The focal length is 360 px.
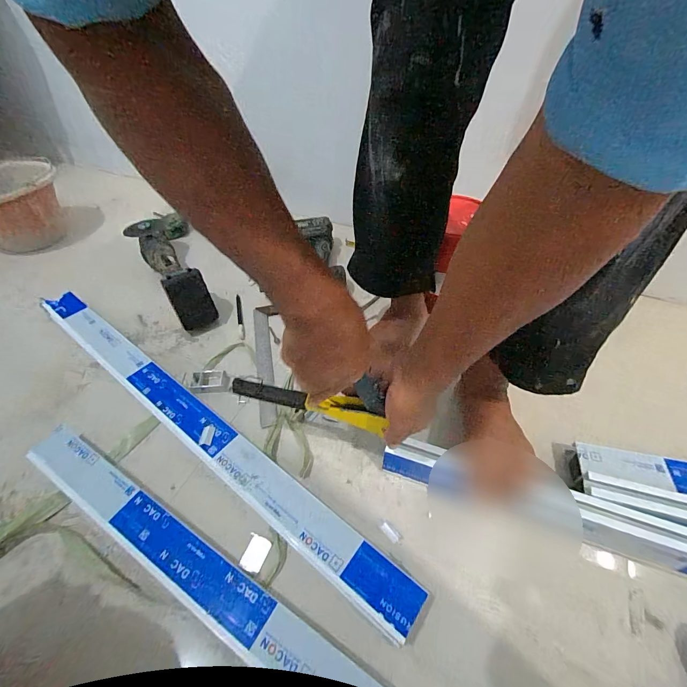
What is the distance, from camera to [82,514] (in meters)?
0.504

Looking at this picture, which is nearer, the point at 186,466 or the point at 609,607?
the point at 609,607

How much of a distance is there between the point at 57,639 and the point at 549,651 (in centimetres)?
56.7

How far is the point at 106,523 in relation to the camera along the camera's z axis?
480mm

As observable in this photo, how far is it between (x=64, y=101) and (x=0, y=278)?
2.292 ft

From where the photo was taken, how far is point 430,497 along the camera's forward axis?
52.0cm

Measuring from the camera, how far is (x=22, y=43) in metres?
1.097

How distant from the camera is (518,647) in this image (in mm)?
417

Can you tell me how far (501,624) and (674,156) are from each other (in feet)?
1.637

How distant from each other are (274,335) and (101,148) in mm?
1169

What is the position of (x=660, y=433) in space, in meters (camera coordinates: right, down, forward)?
(0.557, 0.158, 0.633)

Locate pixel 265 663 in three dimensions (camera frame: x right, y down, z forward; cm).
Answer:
(-8.1, 33.3, 37.5)

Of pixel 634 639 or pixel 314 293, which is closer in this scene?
pixel 314 293

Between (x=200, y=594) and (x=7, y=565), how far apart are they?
0.909 feet

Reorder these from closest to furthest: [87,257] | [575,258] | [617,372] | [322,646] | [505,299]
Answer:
[575,258], [505,299], [322,646], [617,372], [87,257]

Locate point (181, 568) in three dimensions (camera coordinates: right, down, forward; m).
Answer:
(-0.196, 0.272, 0.436)

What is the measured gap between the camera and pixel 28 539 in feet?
1.598

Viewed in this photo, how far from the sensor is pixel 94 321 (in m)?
0.740

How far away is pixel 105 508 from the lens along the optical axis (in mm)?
490

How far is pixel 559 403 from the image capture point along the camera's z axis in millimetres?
753

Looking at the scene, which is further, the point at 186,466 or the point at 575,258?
the point at 186,466

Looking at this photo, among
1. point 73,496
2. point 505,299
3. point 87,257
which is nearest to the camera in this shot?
point 505,299

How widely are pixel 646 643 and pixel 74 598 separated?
2.234 feet
